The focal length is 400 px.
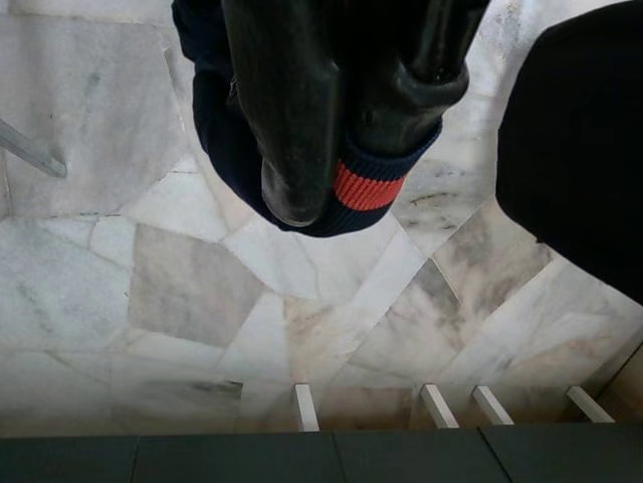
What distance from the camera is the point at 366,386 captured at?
3.675ft

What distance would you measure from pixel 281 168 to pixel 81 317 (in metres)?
0.917

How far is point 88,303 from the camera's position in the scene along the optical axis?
2.667ft

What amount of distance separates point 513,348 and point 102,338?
3.647ft

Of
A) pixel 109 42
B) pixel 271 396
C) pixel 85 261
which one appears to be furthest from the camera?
pixel 271 396

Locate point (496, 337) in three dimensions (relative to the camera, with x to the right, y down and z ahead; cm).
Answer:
(51.0, 26.1, 115.2)

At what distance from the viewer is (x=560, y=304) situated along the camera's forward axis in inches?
45.46

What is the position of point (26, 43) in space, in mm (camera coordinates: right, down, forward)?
(-424, -294, 576)

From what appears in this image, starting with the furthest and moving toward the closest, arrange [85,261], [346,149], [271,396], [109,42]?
[271,396]
[85,261]
[109,42]
[346,149]

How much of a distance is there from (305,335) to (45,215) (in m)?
0.594

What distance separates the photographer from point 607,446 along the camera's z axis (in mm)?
1036

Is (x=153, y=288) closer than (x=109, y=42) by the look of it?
No

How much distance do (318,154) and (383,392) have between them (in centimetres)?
118.6

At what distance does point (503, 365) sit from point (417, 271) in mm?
530

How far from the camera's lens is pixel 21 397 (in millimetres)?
880

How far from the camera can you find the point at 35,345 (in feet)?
2.727

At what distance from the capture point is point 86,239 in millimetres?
745

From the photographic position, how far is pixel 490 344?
1.161 meters

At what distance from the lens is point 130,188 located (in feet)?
2.340

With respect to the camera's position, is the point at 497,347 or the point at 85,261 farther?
the point at 497,347

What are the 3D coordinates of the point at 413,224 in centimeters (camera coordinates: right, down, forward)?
(20.7, -5.0, 89.2)

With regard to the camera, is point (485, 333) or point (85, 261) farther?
point (485, 333)

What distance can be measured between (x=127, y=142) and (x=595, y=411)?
1528 millimetres
